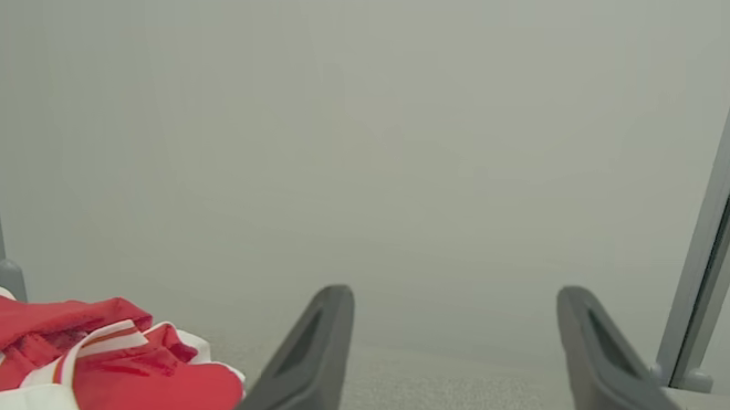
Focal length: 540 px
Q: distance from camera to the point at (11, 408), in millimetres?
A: Around 252 mm.
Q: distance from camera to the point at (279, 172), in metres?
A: 0.760 m or so.
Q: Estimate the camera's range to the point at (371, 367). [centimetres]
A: Estimated at 43.7 cm.
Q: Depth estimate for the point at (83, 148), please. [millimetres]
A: Roughly 825 mm from the viewpoint.
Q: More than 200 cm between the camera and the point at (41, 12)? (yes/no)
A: No.
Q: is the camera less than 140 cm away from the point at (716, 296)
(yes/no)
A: Yes.
